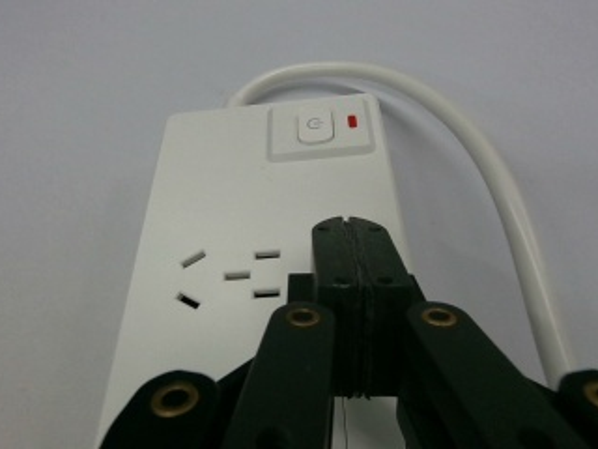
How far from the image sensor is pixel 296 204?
0.13 m

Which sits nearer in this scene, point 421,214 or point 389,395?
point 389,395

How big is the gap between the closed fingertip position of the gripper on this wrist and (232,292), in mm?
34

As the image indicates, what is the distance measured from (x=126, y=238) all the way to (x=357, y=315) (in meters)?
0.12

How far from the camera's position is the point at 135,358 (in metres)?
0.11

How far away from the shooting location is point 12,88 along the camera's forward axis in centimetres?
23.4

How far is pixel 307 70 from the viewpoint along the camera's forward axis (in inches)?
7.58

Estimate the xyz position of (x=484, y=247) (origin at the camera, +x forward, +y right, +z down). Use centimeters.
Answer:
(14.4, 6.7, 0.8)

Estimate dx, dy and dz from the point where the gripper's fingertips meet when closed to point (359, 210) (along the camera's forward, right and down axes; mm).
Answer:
(17, 8, -11)

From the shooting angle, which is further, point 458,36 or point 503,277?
point 458,36

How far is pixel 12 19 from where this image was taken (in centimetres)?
28.0

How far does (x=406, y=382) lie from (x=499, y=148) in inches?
5.18

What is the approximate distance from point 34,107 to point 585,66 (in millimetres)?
282

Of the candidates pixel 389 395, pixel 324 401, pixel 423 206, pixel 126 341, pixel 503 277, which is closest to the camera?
pixel 324 401

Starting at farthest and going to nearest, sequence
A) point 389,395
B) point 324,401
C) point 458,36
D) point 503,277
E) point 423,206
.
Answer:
point 458,36, point 423,206, point 503,277, point 389,395, point 324,401

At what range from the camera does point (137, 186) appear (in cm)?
18.0

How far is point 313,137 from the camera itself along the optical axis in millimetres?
145

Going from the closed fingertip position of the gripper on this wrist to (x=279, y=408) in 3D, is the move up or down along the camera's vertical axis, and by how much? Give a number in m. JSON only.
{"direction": "down", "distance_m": 0.017}

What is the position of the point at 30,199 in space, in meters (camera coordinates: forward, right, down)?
(0.184, -0.120, -0.011)

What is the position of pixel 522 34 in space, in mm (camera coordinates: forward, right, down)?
(208, 117, -99)

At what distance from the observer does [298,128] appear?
0.15 meters

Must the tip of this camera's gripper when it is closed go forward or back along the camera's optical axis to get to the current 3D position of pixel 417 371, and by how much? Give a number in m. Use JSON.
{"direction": "back", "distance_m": 0.048}

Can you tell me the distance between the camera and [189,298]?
0.12 m

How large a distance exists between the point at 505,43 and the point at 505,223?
4.48 inches

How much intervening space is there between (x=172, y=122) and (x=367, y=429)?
0.13 metres

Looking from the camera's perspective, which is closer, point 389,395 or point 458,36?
point 389,395

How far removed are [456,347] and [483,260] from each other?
90 millimetres
